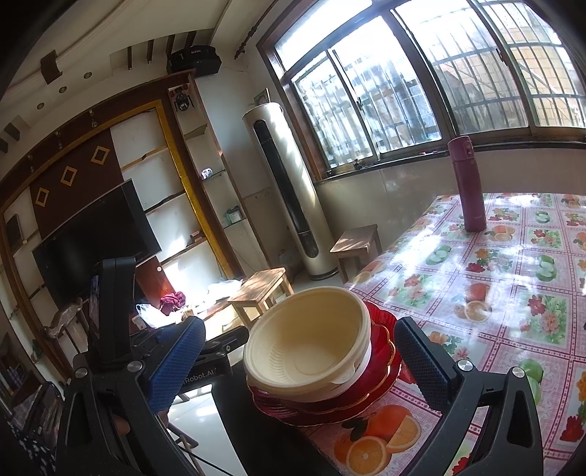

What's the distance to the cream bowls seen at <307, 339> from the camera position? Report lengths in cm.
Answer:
About 26.8cm
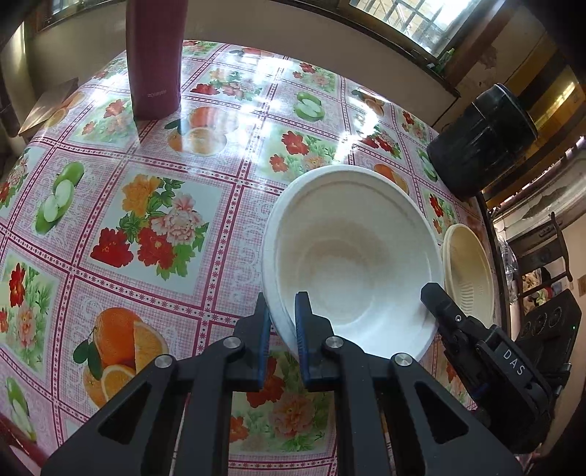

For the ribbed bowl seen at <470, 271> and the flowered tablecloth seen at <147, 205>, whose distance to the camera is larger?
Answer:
The ribbed bowl
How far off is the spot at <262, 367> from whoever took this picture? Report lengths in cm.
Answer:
About 6.9cm
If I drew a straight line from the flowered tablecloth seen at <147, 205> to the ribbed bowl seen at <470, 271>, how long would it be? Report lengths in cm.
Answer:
About 39.5cm
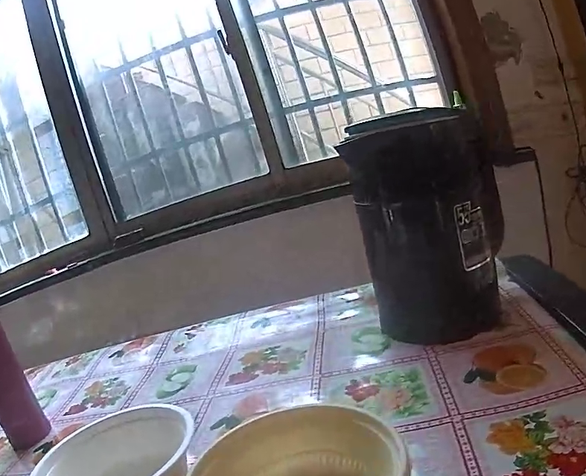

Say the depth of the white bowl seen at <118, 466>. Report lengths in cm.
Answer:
About 35.2cm
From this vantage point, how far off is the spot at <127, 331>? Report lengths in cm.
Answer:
About 140.8cm
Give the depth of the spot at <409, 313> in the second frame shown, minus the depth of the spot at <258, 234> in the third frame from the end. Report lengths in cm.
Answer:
-195.1cm
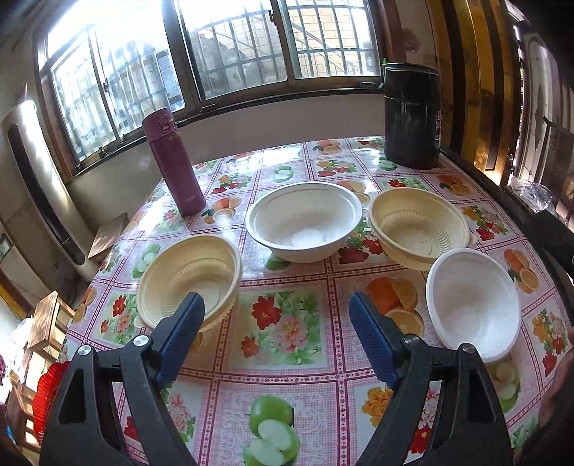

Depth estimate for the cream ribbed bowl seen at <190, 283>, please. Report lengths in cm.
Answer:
About 29.0cm
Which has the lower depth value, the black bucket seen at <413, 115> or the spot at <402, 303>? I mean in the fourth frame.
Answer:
The spot at <402, 303>
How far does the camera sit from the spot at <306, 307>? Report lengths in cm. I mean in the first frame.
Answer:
About 28.6cm
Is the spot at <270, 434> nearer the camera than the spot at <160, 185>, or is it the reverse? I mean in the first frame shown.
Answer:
The spot at <270, 434>
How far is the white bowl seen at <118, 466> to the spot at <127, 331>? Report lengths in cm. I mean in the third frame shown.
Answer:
About 112.7cm
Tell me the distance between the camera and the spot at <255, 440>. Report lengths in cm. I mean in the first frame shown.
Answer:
About 19.9cm
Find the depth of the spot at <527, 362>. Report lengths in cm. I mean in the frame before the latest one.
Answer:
About 38.2cm
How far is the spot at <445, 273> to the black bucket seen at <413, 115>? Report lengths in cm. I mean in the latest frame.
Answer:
About 36.2cm
